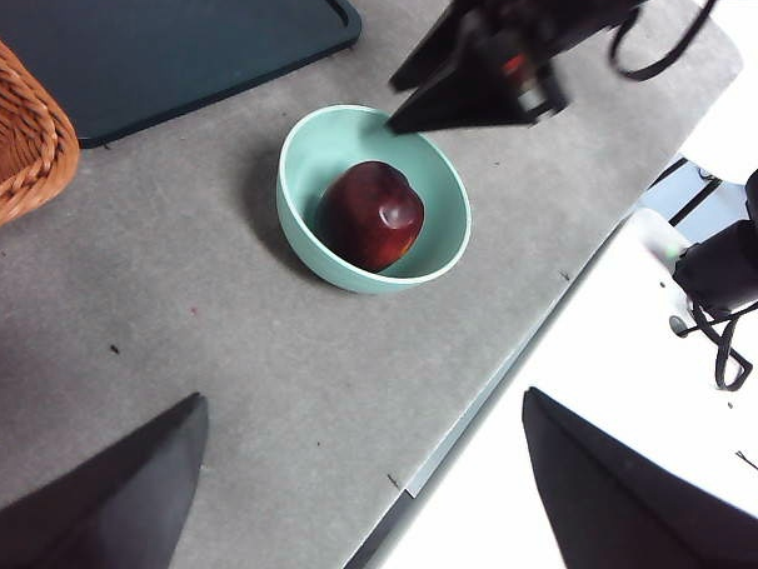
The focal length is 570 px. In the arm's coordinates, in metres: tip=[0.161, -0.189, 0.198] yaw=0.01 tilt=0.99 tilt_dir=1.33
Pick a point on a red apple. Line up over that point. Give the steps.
Red apple: pixel (370, 215)
Going straight down, the gripper lands at: (230, 535)
Gap right in the picture ≈ 0.048 m
Gap up in the picture ≈ 0.158 m
Picture right, in the arm's axes = (cos(yaw), sin(yaw)) = (cos(0.01), sin(0.01)) = (1.000, 0.010)
Picture up, in the arm's axes = (-sin(yaw), cos(yaw)) = (-0.010, 1.000)
Move = gap right · picture right + gap up · picture up = 0.048 · (1.000, 0.010) + 0.158 · (-0.010, 1.000) = (0.046, 0.158) m
Goal = tip + move = (0.161, -0.189) + (0.046, 0.158) = (0.207, -0.031) m
Distance to move = √(0.046² + 0.158²) = 0.165 m
Lined up before moving (within 0.02 m)? 0.165 ≥ 0.02, so no
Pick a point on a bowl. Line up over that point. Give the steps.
Bowl: pixel (342, 136)
Going straight down, the gripper lands at: (230, 535)
Gap right in the picture ≈ 0.033 m
Gap up in the picture ≈ 0.229 m
Picture right, in the arm's axes = (cos(yaw), sin(yaw)) = (cos(0.01), sin(0.01)) = (1.000, 0.010)
Picture up, in the arm's axes = (-sin(yaw), cos(yaw)) = (-0.010, 1.000)
Move = gap right · picture right + gap up · picture up = 0.033 · (1.000, 0.010) + 0.229 · (-0.010, 1.000) = (0.031, 0.229) m
Goal = tip + move = (0.161, -0.189) + (0.031, 0.229) = (0.192, 0.040) m
Distance to move = √(0.031² + 0.229²) = 0.231 m
Lined up before moving (within 0.02 m)? 0.231 ≥ 0.02, so no
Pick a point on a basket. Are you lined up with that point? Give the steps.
Basket: pixel (16, 140)
Going straight down, the gripper lands at: (230, 535)
Gap right in the picture ≈ -0.126 m
Gap up in the picture ≈ 0.149 m
Picture right, in the arm's axes = (cos(yaw), sin(yaw)) = (cos(0.01), sin(0.01)) = (1.000, 0.010)
Picture up, in the arm's axes = (-sin(yaw), cos(yaw)) = (-0.010, 1.000)
Move = gap right · picture right + gap up · picture up = -0.126 · (1.000, 0.010) + 0.149 · (-0.010, 1.000) = (-0.127, 0.148) m
Goal = tip + move = (0.161, -0.189) + (-0.127, 0.148) = (0.034, -0.041) m
Distance to move = √((-0.127)² + 0.148²) = 0.195 m
Lined up (within 0.02 m)? 0.195 ≥ 0.02, so no
